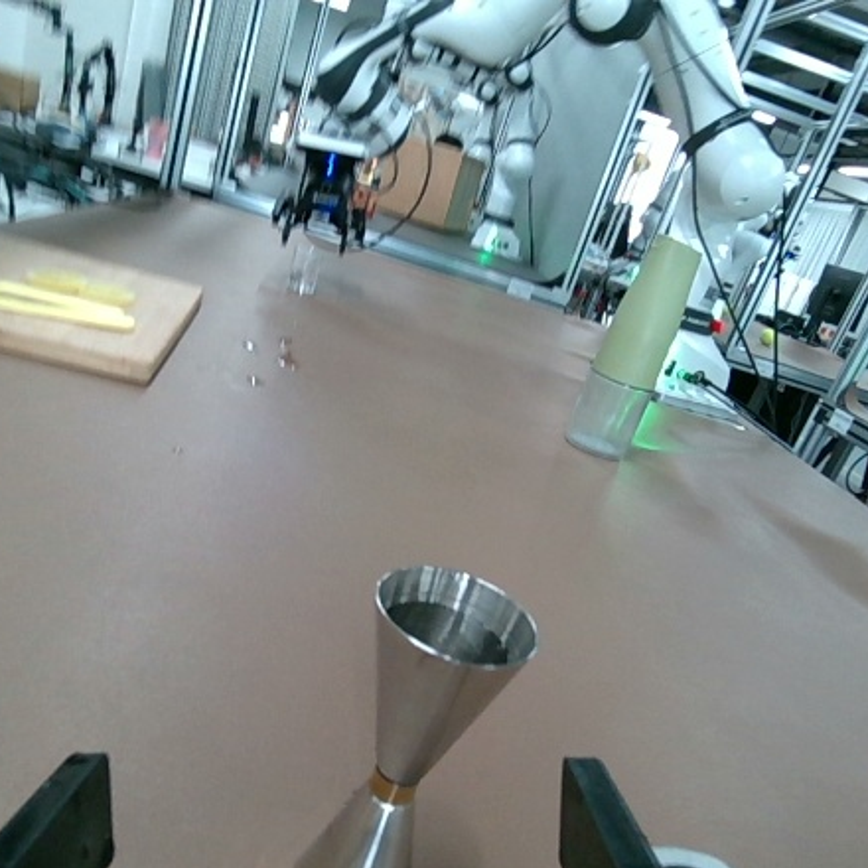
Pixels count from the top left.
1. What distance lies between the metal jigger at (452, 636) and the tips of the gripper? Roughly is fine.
3 inches.
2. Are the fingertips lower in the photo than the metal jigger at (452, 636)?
Yes.
